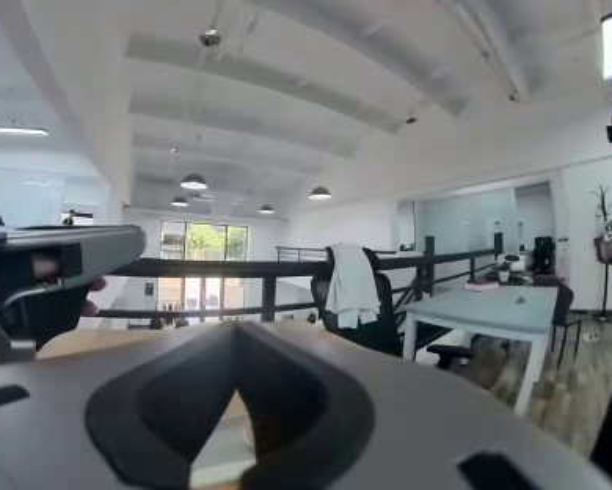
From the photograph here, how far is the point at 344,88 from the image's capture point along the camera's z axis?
11.994 feet

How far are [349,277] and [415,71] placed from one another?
142.69 inches

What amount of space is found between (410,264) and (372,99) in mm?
3516

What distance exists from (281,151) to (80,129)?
15.663 feet

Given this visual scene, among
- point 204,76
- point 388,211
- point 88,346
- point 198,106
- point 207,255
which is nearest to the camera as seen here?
point 88,346

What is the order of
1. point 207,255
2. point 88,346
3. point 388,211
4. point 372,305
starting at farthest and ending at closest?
point 207,255, point 388,211, point 372,305, point 88,346

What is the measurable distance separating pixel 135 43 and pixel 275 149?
406.2 centimetres

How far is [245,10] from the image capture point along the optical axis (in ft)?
6.12

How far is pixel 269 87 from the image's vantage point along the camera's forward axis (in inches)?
127.83

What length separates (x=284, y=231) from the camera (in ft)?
24.37

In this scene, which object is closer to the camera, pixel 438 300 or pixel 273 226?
pixel 438 300

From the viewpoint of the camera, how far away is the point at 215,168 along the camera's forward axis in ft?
19.83

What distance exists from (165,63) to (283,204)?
558.0 centimetres

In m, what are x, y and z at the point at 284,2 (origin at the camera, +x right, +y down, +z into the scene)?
(-0.040, -2.538, 1.774)

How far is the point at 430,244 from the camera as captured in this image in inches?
192.95

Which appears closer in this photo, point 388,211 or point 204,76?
point 204,76

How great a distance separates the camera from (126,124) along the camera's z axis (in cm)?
351.2

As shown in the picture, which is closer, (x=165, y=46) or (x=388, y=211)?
(x=165, y=46)

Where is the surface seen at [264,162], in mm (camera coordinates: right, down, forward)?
(-1038, -2173, 5955)

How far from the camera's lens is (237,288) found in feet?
26.85

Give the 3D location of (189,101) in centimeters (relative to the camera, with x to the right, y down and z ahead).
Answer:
(-207.9, -269.6, 353.8)

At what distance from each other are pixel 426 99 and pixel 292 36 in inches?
106.46

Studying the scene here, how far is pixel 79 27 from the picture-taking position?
79.5 cm
